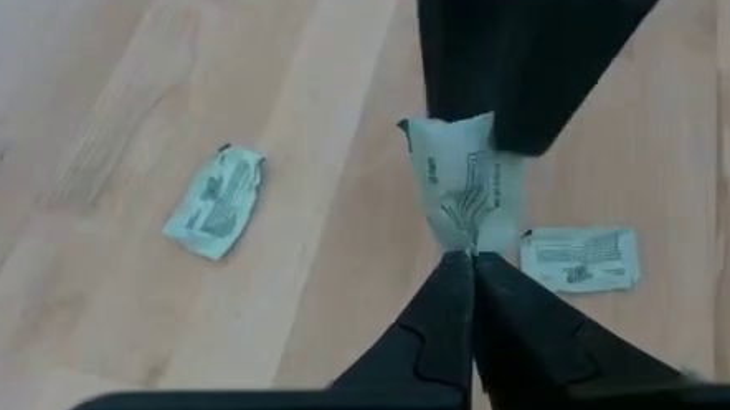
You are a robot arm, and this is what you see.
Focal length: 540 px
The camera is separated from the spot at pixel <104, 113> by 29.8 cm.
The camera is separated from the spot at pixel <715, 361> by 22.6 cm.
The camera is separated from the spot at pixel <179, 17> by 32.0 cm.
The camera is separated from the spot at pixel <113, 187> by 28.1 cm.
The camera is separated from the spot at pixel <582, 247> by 24.8 cm.
